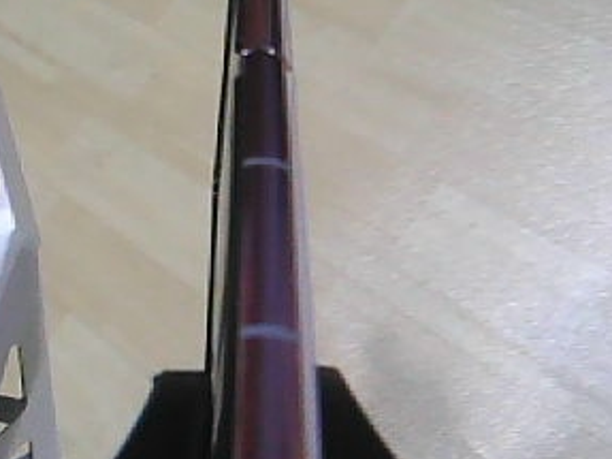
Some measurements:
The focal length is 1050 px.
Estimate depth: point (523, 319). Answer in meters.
1.201 meters
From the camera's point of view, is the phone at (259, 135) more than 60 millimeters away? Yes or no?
yes
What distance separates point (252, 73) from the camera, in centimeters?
15.2 centimeters
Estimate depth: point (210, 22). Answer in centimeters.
152.7 centimeters
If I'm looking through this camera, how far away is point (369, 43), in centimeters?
141.7 centimeters
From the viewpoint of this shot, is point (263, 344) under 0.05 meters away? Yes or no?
no
